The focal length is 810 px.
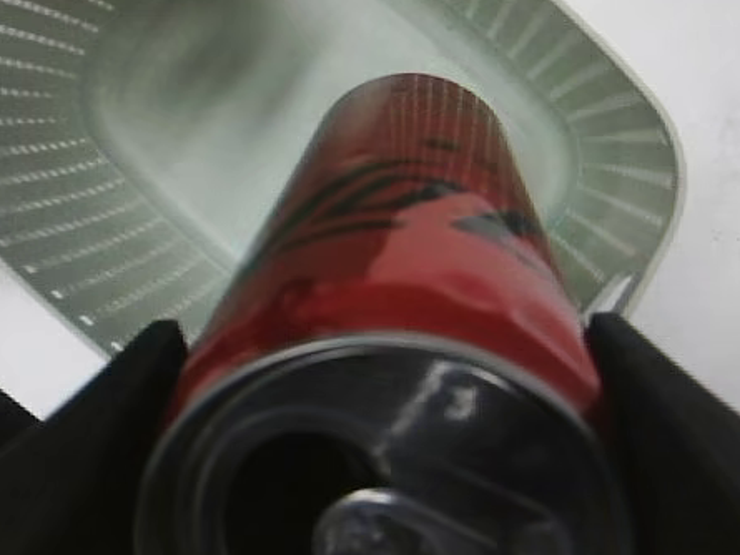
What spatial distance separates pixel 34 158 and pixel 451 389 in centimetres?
26.7

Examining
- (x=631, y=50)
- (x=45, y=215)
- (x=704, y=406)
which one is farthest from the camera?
(x=631, y=50)

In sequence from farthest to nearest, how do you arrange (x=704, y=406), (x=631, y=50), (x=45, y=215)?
(x=631, y=50) > (x=45, y=215) > (x=704, y=406)

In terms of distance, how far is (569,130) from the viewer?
0.318 meters

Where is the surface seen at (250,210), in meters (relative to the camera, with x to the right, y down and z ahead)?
(-0.051, -0.029, 0.348)

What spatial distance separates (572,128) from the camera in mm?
313

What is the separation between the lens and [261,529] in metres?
0.096

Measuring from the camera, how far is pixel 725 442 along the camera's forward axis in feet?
0.282

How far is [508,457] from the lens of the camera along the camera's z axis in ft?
0.292

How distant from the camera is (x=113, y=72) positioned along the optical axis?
341mm

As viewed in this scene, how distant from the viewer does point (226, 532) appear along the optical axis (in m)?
0.095

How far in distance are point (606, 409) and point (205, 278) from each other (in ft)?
0.874

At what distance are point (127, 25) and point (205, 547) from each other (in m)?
0.287

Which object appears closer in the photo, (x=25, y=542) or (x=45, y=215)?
(x=25, y=542)

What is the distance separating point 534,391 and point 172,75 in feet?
0.958

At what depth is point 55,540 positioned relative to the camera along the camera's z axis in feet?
0.237

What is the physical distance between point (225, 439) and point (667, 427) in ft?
0.156

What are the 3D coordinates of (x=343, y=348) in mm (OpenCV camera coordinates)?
(-3, 7, 86)

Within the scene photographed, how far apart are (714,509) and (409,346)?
33 mm

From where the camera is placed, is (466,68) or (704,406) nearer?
(704,406)

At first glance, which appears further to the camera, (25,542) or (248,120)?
(248,120)

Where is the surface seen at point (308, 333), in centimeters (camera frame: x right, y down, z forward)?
(-0.7, 0.6, 8.9)

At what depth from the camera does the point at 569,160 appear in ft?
1.073
